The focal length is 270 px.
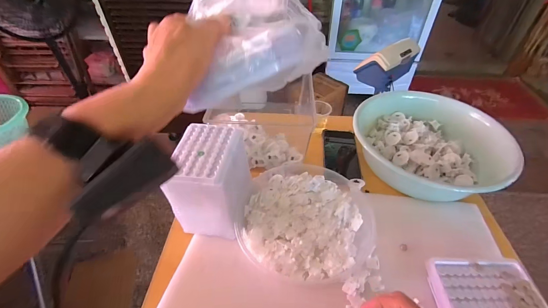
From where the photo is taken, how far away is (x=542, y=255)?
4.028 feet

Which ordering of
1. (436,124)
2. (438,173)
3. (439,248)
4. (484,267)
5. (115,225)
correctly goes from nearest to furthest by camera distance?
(484,267) < (439,248) < (438,173) < (436,124) < (115,225)

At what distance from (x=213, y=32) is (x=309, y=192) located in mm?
340

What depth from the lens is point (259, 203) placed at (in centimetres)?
49.7

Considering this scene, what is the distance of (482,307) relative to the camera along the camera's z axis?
358 millimetres

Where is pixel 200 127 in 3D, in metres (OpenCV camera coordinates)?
(-0.125, -0.045, 0.459)

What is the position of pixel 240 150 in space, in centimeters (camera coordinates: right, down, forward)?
(-5.6, -0.6, 45.8)

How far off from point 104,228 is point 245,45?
126.0 cm

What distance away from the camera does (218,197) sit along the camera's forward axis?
395mm

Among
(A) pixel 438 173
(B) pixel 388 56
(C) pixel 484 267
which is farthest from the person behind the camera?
(B) pixel 388 56

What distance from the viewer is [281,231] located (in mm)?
460

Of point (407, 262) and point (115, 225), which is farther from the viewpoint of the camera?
point (115, 225)

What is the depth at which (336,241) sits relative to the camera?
452mm

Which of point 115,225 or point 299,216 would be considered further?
point 115,225

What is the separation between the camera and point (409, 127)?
0.633m

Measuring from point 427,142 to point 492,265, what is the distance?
10.72 inches

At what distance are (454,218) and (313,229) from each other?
26.0 centimetres

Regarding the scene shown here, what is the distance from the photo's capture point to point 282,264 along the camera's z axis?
0.418 meters

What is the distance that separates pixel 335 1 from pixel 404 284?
1.569 m

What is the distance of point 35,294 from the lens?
765 mm

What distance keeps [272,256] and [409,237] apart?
0.238 metres

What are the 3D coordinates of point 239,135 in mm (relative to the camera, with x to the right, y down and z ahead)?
(-58, -31, 455)

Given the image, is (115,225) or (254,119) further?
(115,225)
